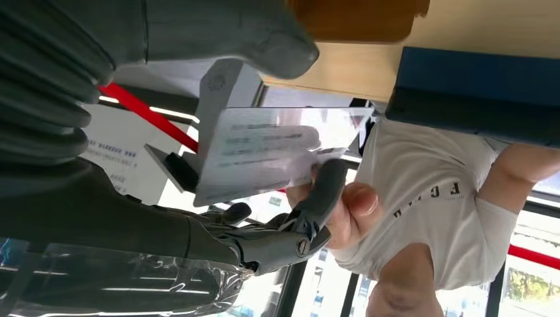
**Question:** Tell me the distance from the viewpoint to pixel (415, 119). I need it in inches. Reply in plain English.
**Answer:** It's roughly 14.2 inches from the lens.

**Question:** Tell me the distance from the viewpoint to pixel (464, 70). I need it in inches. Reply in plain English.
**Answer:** It's roughly 15.5 inches from the lens.

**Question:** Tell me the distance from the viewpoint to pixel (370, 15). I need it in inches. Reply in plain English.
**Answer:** It's roughly 8.8 inches from the lens.

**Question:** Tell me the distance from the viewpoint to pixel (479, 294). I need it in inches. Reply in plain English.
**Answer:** It's roughly 83.9 inches from the lens.

